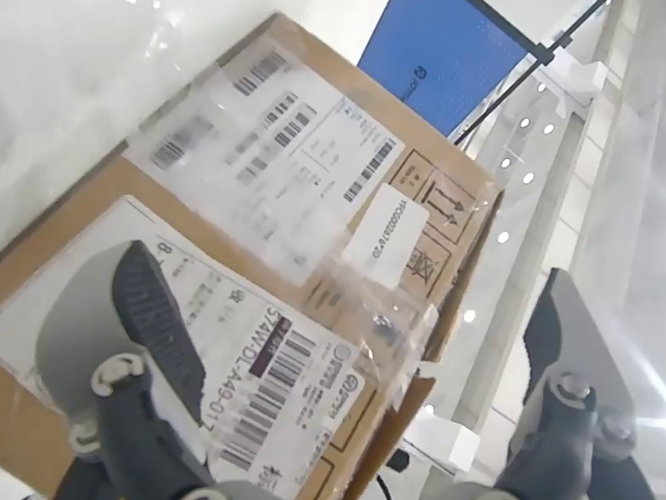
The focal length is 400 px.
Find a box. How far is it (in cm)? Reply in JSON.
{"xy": [314, 224], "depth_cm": 18.2}
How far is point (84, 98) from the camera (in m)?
0.130
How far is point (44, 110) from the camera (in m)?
0.118
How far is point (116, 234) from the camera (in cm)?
15.6
